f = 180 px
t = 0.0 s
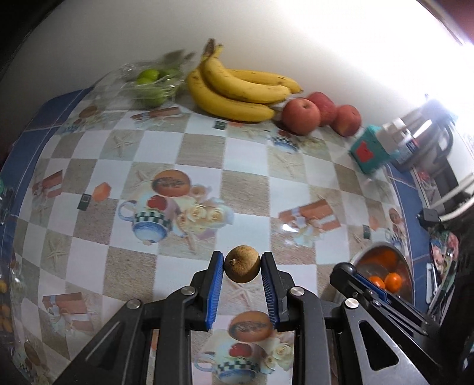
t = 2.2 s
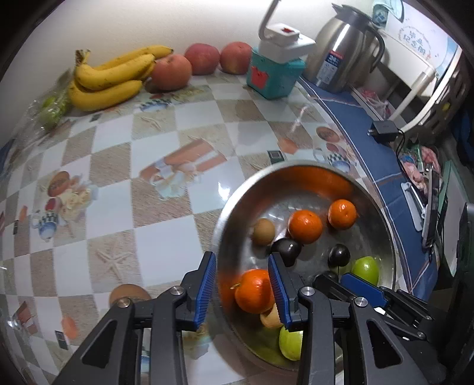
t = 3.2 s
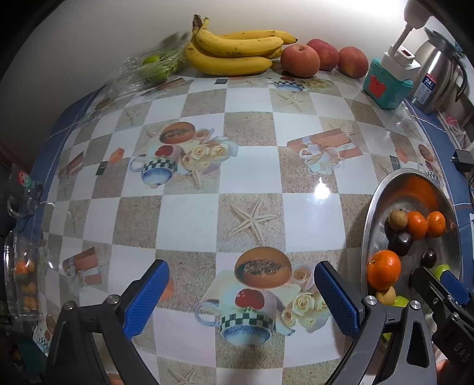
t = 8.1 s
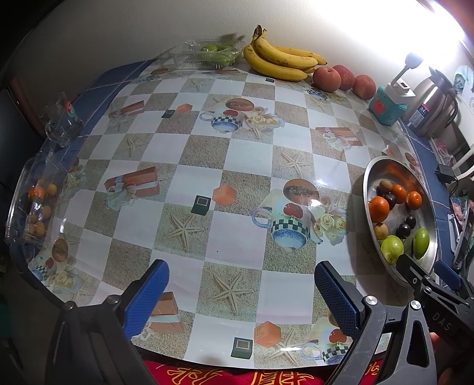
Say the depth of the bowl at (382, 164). 24.8 centimetres, roughly.
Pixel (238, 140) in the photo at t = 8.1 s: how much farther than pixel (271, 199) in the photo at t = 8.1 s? It's 3.6 centimetres deeper.
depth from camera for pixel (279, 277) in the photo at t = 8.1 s 19.7 centimetres from the camera.
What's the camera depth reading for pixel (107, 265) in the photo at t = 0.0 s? I'd estimate 16.7 centimetres.
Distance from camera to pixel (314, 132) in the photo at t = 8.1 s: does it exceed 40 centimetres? no
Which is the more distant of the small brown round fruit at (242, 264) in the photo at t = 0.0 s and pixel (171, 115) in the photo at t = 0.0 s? Pixel (171, 115) in the photo at t = 0.0 s.
